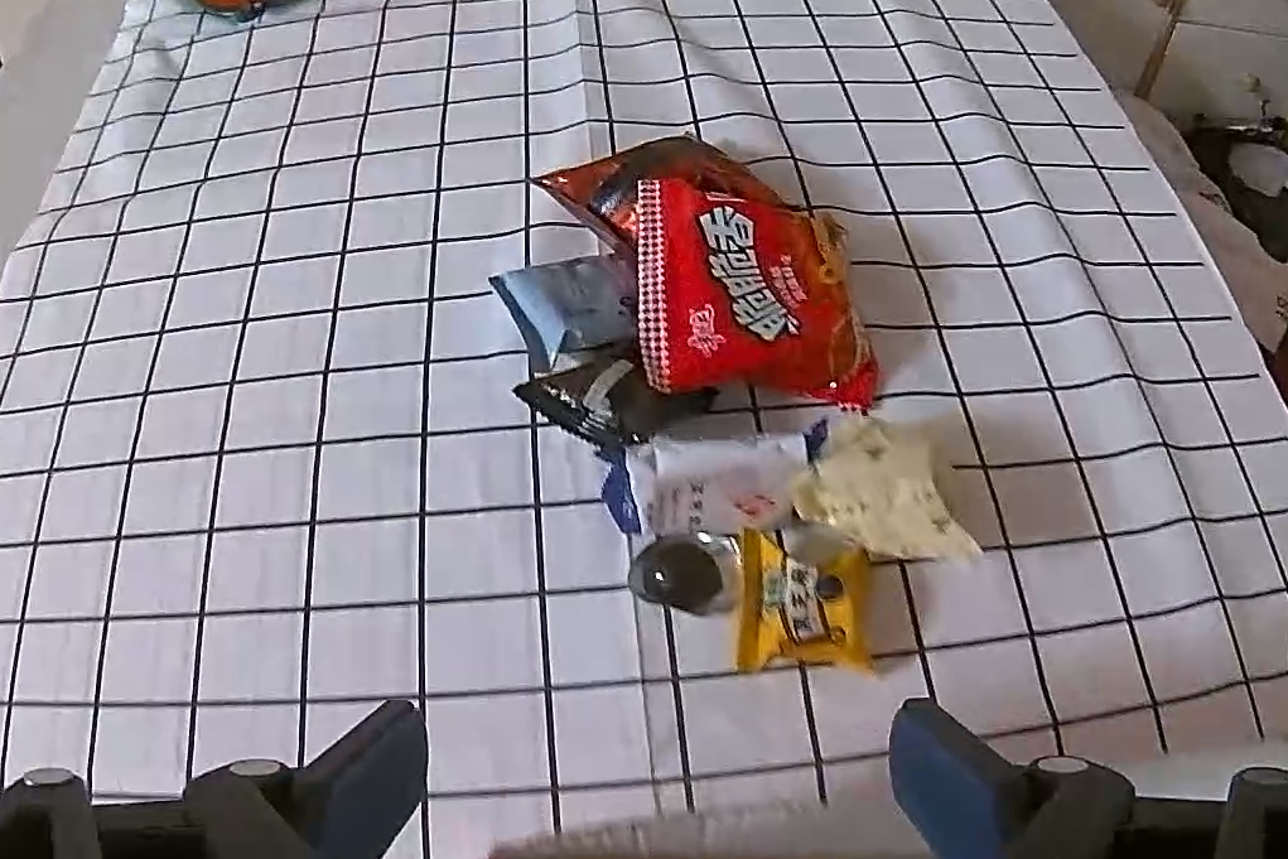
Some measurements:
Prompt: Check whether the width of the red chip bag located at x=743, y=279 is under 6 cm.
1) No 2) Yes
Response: 1) No

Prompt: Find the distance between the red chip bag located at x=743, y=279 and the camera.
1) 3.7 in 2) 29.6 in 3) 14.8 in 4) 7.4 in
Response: 3) 14.8 in

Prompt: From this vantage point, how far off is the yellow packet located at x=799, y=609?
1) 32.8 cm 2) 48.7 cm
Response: 1) 32.8 cm

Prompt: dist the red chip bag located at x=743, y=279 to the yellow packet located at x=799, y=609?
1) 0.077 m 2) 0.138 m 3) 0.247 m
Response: 2) 0.138 m

